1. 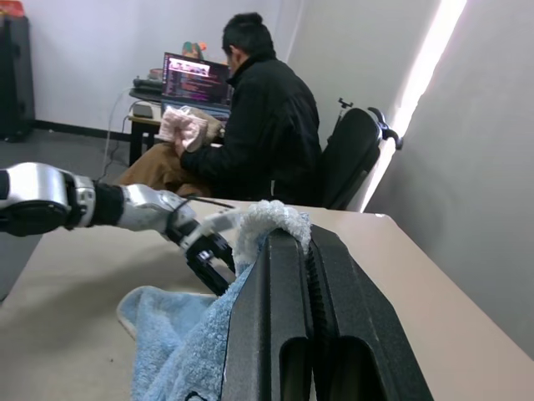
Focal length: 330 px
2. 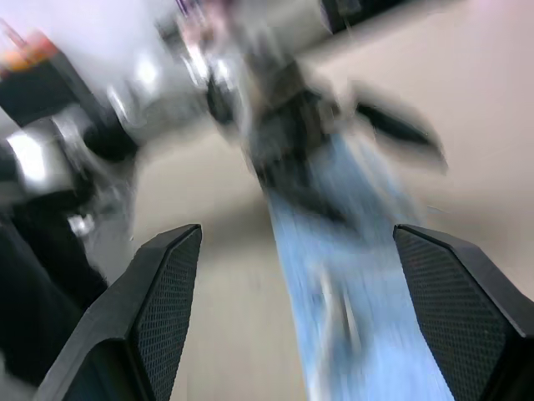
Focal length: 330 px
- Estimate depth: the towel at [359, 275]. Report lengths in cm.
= 22.9
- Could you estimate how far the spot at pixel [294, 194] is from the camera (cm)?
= 21.9
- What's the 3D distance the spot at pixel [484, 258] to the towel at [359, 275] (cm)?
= 16.2
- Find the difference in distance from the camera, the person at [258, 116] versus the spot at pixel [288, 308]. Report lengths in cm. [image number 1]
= 91.7
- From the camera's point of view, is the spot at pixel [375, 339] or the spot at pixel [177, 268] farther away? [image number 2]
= spot at pixel [375, 339]
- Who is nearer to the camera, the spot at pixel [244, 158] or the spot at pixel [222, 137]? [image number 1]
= spot at pixel [244, 158]
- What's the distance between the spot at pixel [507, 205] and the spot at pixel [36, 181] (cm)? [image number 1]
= 96.0
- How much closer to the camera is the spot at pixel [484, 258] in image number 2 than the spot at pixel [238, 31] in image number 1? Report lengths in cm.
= 109.1
